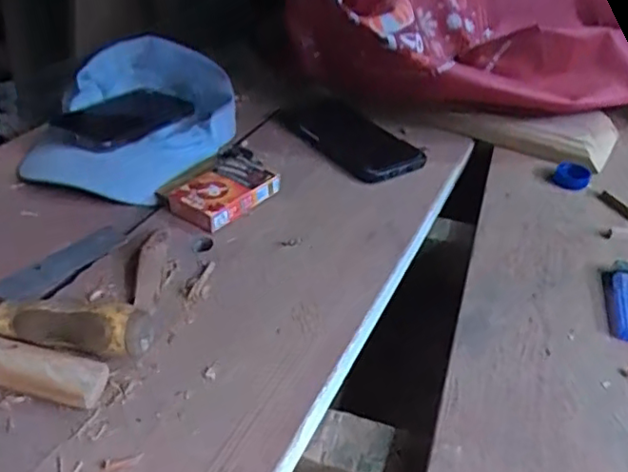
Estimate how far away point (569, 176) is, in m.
0.60
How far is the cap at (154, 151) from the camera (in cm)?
60.6
